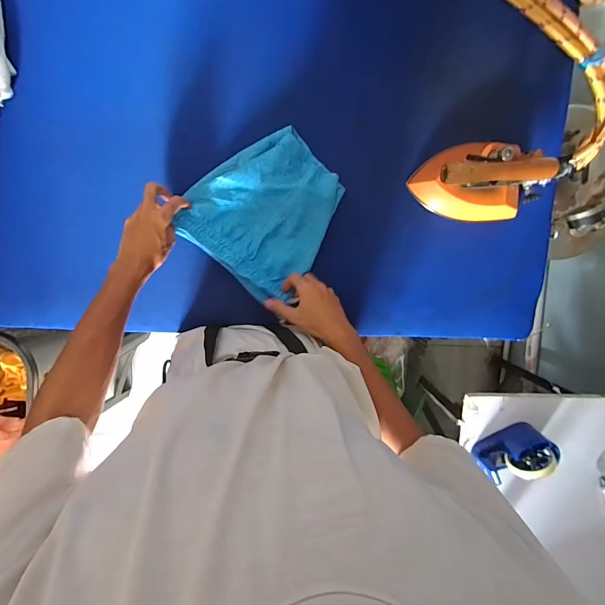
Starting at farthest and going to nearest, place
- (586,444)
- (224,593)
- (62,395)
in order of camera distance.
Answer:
(586,444)
(62,395)
(224,593)

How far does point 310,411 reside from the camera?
30.9 centimetres

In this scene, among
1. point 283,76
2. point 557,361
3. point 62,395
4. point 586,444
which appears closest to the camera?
point 62,395

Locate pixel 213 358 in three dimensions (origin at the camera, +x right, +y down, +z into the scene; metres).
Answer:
(-0.125, 0.079, 0.482)

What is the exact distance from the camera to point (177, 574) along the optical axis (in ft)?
0.59

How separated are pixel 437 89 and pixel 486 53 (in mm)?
94

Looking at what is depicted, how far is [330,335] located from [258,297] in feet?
0.49

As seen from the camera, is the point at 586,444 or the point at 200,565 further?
the point at 586,444

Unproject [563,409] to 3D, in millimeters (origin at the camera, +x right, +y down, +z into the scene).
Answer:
(588, 240, 773)

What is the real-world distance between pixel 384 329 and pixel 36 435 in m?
0.54

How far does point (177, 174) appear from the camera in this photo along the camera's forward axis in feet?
1.90

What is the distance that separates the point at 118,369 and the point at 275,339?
1.08 m

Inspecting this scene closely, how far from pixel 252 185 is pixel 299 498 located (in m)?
0.46

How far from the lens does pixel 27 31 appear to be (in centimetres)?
53.4

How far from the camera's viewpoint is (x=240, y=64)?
0.58 metres

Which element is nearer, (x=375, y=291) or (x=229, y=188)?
(x=229, y=188)

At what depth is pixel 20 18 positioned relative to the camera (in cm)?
53.2

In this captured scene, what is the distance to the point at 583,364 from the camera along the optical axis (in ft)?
3.83

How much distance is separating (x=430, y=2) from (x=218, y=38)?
13.19 inches

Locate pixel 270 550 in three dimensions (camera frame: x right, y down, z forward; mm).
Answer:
(-18, 138, 192)

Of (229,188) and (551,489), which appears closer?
(229,188)

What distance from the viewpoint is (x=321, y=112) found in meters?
0.60

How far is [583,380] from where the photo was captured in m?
1.17
